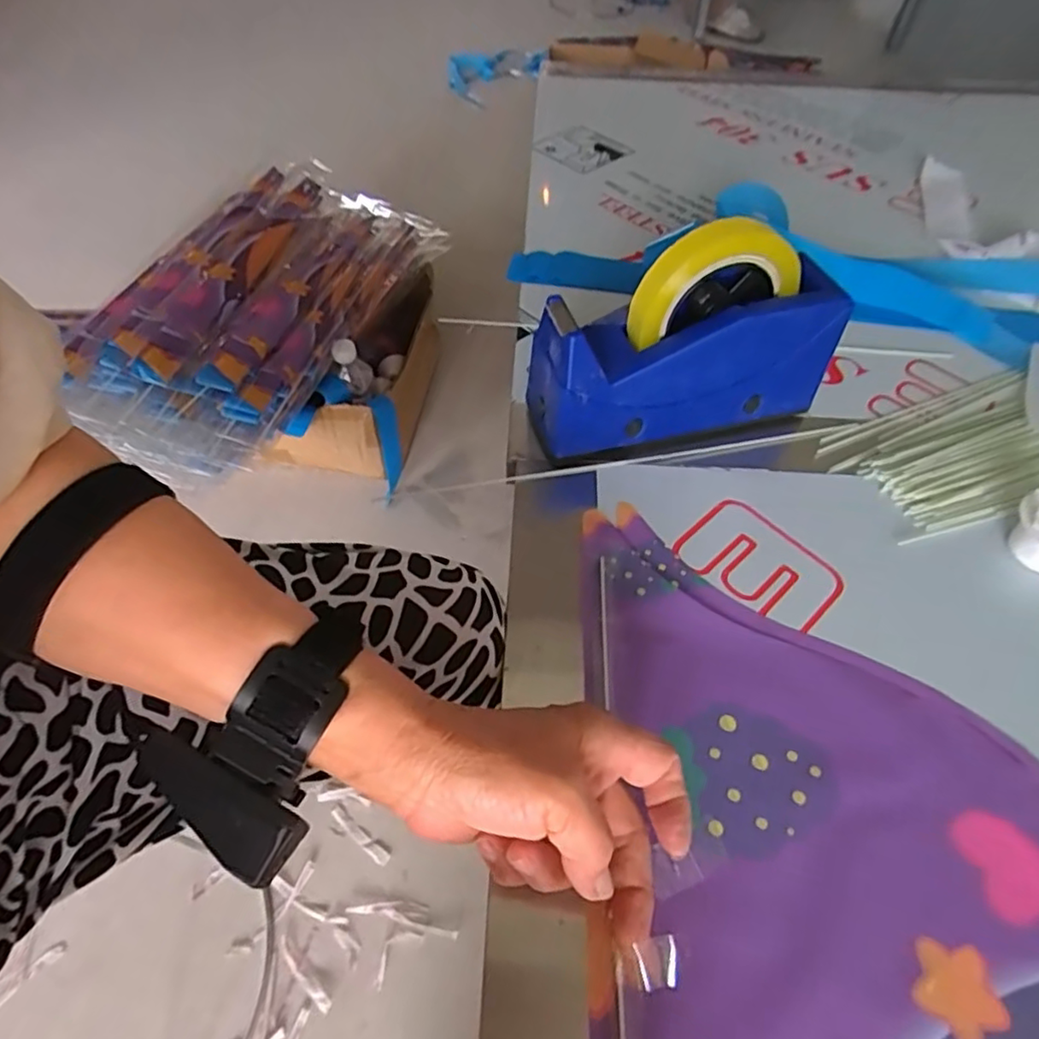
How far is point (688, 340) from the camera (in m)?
0.38
